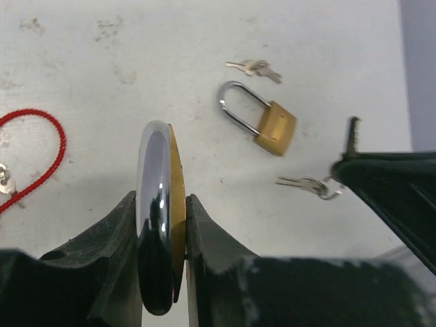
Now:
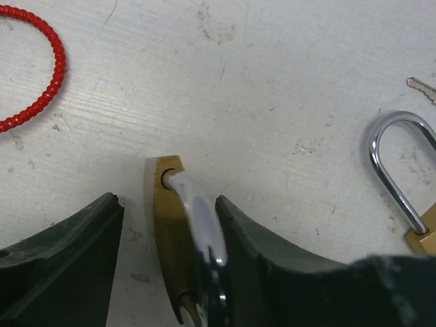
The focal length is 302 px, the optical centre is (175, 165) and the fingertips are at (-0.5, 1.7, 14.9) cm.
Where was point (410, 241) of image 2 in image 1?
[255, 140]
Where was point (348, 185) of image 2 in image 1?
[219, 127]
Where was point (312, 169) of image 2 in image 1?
[200, 126]
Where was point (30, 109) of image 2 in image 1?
[57, 159]
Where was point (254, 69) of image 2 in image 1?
[153, 89]
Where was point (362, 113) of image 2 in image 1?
[212, 89]
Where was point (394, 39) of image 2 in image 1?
[212, 46]
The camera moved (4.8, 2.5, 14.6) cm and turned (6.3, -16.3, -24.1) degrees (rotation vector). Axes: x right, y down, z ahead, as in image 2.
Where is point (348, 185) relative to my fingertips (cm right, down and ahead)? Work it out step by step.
In image 1: (219, 127)
Lens distortion: small
Corrected for the turn = (219, 127) rotated by (-6.3, 16.3, 24.1) degrees = (316, 200)
Parallax in x = 316 - 348 = -32 px
Pixels from centre = 316 - 175 = 141 px
Depth = (focal length × move right - pixels from centre × move ahead) / parallax = (302 × 4.8 - 141 × 14.6) / (-32) = (1449.6 - 2058.6) / (-32) = -609 / (-32) = 19.0 cm
Right of the camera ≈ 11.0 cm
Down from the camera ≈ 1.3 cm
Offset = (right, down, depth) - fingertips = (11.0, 1.3, 19.0) - (-0.5, 1.7, 14.9) = (11.5, -0.4, 4.1) cm
Between the fingers? no
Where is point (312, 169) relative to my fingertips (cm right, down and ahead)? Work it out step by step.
In image 1: (200, 126)
Lens distortion: small
Corrected for the turn = (200, 126) rotated by (-6.3, 16.3, 24.1) degrees = (296, 190)
Parallax in y = 190 - 169 = 21 px
Pixels from centre = 190 - 165 = 25 px
Depth = (focal length × move down - pixels from centre × move ahead) / parallax = (302 × 2.5 - 25 × 14.6) / 21 = (755 - 365) / 21 = 390 / 21 = 18.6 cm
Right of the camera = (x - centre x) × depth / focal length = (312 - 175) × 18.6 / 302 = 8.4 cm
Down from the camera = (y - centre y) × depth / focal length = (169 - 165) × 18.6 / 302 = 0.2 cm
Offset = (right, down, depth) - fingertips = (8.4, 0.2, 18.6) - (-0.5, 1.7, 14.9) = (8.9, -1.5, 3.7) cm
Between the fingers? no
